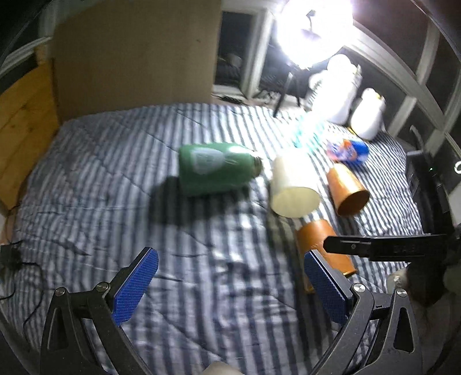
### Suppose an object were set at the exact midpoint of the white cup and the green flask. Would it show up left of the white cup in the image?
Yes

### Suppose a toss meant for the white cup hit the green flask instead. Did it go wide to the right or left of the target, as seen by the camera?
Left

